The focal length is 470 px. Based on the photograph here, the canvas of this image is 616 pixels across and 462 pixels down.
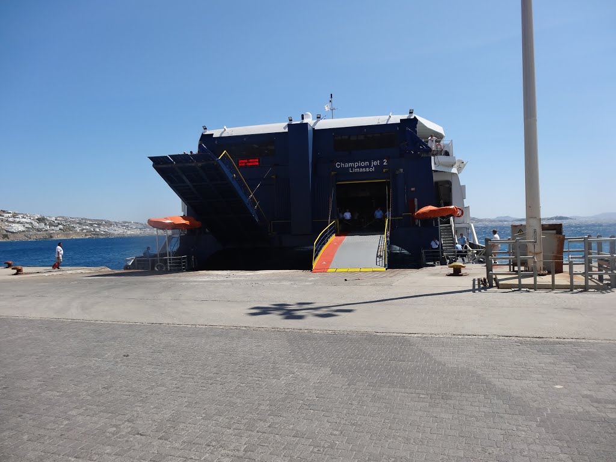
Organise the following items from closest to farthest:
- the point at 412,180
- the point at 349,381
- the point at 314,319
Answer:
the point at 349,381
the point at 314,319
the point at 412,180

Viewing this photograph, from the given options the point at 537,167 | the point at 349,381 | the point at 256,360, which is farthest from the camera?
the point at 537,167

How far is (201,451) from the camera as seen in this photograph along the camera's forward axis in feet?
12.5

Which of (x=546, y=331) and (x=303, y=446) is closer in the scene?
(x=303, y=446)

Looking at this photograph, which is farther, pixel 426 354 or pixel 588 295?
pixel 588 295

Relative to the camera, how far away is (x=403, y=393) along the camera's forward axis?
4.91 metres

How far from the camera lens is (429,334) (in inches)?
297

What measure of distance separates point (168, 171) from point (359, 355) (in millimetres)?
14912

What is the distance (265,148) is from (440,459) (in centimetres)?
2179

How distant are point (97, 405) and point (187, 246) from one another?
770 inches

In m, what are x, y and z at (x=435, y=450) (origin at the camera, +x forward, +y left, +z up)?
(3.70, -1.00, -1.72)

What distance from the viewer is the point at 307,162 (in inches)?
898

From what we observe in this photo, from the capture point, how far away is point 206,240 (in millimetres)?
23828

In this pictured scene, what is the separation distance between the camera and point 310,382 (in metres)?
5.36

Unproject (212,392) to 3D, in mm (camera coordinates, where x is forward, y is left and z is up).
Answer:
(5133, 1046, -1761)

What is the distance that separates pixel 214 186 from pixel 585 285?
13826 millimetres

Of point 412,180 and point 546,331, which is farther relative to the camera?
point 412,180

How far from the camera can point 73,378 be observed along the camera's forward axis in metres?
5.78

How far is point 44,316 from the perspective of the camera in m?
10.2

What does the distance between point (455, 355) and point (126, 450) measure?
13.8 feet

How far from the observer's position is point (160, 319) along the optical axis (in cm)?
947

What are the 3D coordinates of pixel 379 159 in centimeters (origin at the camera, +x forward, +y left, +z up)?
(2338, -354, 354)

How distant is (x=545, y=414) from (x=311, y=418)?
212 cm
